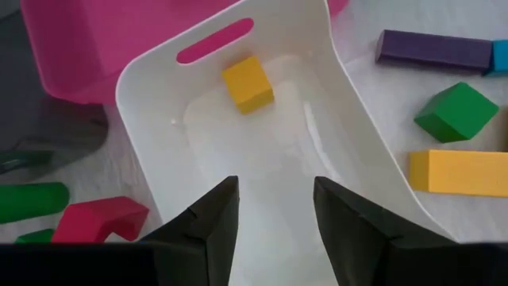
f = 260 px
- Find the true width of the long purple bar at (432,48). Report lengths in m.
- Around 0.024 m, I'd say.
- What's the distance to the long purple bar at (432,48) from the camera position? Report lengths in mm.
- Around 199 mm.
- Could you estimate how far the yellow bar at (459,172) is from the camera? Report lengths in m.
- Its depth is about 0.171 m.
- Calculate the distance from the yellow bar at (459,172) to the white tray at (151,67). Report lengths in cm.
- About 21.5 cm apart.
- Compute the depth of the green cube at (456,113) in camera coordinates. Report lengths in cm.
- 17.6 cm.
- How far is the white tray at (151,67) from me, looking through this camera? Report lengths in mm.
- 165 mm from the camera.
